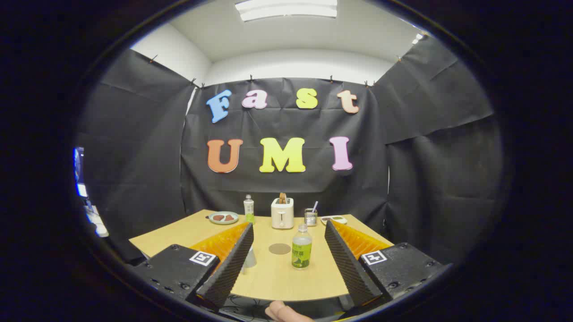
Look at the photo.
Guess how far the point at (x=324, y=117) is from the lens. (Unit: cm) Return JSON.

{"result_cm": 109.6}

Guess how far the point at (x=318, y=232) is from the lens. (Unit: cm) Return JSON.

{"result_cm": 68.1}

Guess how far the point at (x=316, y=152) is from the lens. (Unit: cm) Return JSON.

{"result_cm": 106.5}

